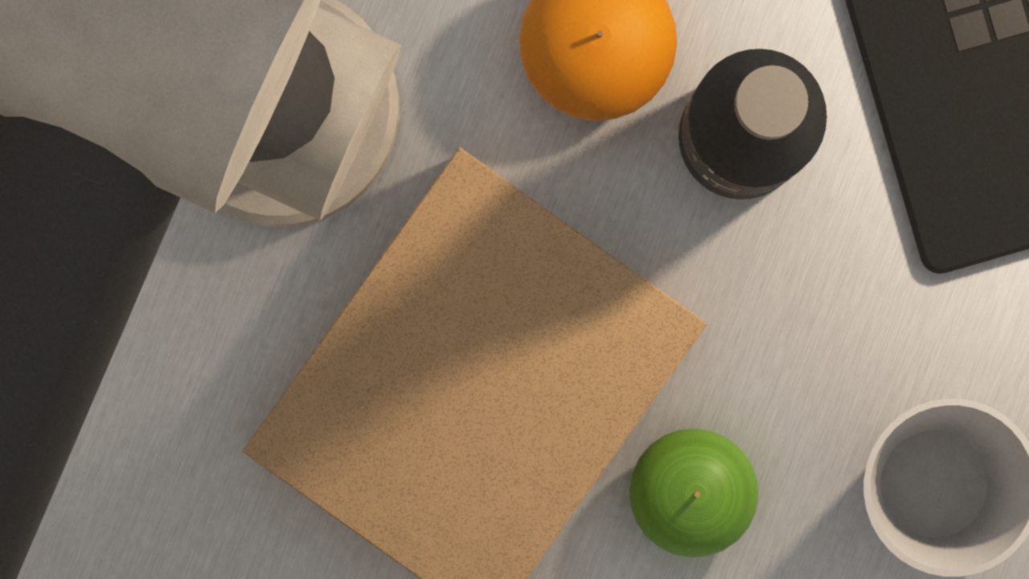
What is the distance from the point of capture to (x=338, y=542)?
197.9 cm

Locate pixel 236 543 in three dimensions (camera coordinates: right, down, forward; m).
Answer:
(-0.131, 0.120, 1.979)

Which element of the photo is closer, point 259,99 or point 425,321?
point 259,99

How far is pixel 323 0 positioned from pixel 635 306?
205mm

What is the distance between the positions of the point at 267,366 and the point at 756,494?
0.787 ft

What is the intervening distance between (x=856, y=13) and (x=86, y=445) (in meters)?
0.417

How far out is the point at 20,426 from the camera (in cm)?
135.6

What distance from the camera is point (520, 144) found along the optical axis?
1984mm

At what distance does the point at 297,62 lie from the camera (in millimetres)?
1588

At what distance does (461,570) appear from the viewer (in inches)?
75.72

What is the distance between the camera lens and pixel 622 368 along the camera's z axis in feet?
6.318

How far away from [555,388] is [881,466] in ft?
0.526

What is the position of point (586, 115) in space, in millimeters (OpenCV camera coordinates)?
(33, -81, 1942)

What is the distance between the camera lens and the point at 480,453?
6.314 feet

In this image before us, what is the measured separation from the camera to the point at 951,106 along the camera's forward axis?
6.474 ft

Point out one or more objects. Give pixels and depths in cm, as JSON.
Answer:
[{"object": "bottle", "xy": [752, 124], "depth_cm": 175.3}]

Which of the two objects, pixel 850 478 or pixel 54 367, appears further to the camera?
pixel 850 478
